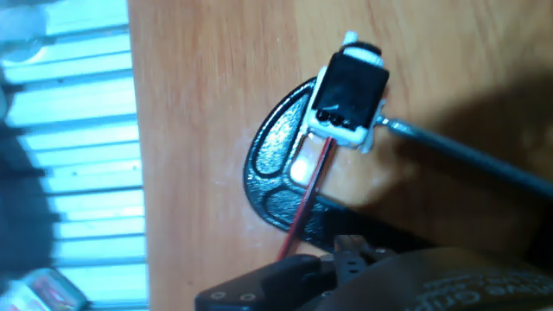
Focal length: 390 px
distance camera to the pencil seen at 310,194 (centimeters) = 35.2
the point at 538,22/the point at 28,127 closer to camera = point at 538,22
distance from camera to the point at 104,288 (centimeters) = 38.7
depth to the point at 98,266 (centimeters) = 38.9
